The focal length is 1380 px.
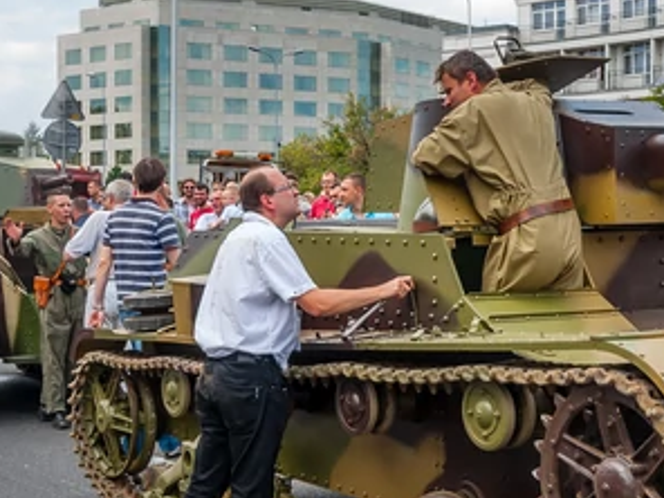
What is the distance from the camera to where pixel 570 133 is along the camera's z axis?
261 inches

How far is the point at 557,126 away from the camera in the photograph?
6.69 metres

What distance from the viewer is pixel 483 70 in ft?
22.0

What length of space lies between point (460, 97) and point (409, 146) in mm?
729

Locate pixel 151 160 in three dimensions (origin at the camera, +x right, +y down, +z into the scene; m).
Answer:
(-1.32, -0.65, 10.19)

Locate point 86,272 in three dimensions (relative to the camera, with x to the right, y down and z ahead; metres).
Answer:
(-2.02, 0.19, 11.51)

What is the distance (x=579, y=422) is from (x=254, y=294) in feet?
5.43

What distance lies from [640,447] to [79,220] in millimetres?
8941

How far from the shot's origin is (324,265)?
7.11 meters

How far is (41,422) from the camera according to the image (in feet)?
39.0

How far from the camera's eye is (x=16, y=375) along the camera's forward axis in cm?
1504

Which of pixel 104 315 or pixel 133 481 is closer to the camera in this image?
pixel 133 481

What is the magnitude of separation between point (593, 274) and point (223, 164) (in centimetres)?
960

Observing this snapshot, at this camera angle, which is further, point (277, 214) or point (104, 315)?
point (104, 315)

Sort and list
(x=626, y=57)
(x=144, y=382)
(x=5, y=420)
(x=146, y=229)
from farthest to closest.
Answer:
1. (x=626, y=57)
2. (x=5, y=420)
3. (x=146, y=229)
4. (x=144, y=382)

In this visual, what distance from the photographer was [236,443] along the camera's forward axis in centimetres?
611

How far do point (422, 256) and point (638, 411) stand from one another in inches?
70.2

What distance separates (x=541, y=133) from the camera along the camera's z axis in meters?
6.44

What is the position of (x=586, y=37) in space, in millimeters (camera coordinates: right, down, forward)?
(12863, -10710, 69082)

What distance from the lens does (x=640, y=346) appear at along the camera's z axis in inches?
188

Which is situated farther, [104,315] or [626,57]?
[626,57]

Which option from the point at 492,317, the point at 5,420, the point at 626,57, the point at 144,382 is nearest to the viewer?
the point at 492,317

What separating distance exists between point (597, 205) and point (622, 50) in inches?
2496
